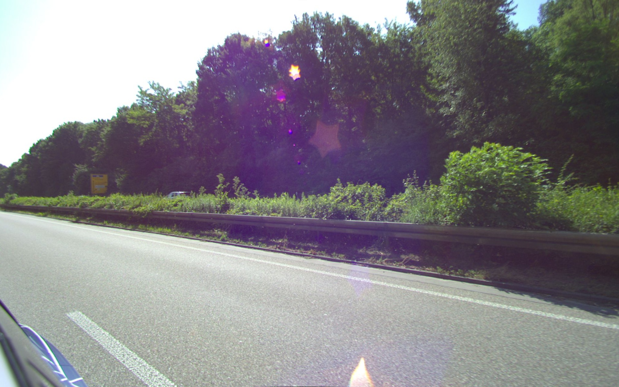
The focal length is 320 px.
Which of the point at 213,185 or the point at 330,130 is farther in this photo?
the point at 213,185

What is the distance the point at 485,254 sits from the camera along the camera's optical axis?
5798mm

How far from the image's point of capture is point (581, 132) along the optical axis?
17925 millimetres

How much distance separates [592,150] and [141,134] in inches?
2487

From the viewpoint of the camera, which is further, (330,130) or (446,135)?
(330,130)

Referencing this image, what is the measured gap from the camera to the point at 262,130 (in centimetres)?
4317

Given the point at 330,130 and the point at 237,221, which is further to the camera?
the point at 330,130

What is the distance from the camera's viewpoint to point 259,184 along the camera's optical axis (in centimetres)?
3548

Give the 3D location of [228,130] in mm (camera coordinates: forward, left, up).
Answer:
(44933, 10680, 8428)

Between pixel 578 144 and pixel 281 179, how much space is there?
75.9 feet

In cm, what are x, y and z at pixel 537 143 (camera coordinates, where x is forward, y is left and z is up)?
(1873, -1355, 275)

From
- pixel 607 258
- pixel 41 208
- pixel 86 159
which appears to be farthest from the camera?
pixel 86 159

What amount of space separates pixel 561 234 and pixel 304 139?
28738 mm

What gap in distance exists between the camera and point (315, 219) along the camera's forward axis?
8340 mm

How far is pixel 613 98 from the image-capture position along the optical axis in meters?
16.9

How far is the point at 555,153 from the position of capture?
18.1 meters

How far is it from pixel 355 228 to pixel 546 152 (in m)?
17.1

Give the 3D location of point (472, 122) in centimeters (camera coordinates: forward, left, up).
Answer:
(2132, -1110, 453)

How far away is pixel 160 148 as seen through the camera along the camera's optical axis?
63.2m

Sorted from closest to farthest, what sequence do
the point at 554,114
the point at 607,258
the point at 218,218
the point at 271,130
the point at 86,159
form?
1. the point at 607,258
2. the point at 218,218
3. the point at 554,114
4. the point at 271,130
5. the point at 86,159

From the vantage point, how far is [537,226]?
17.1ft

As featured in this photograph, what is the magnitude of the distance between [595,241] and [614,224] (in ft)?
1.17

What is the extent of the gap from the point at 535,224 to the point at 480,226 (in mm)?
880
